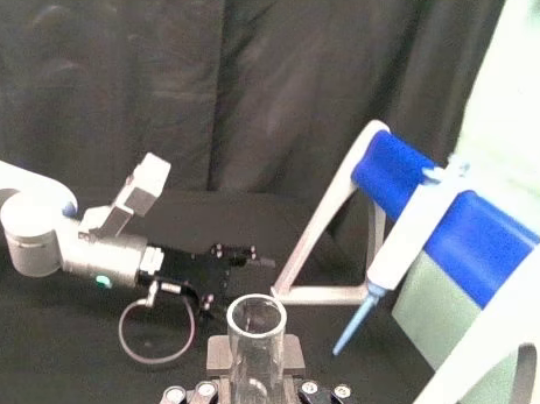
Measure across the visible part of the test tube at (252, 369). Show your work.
Actual size ≈ 1.8 cm
Opposite edges: (231, 369), (282, 369)
Size in pixels = 282 - 231 = 51 px
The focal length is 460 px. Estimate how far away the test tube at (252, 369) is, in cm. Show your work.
Distance from the camera = focal length * actual size / size in pixels = 460 * 1.8 / 51 = 16.2 cm
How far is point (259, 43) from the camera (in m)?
0.820
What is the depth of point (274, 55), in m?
0.834
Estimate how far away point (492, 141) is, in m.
0.843
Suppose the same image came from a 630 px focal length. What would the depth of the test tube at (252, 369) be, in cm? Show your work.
Distance from the camera = focal length * actual size / size in pixels = 630 * 1.8 / 51 = 22.2 cm
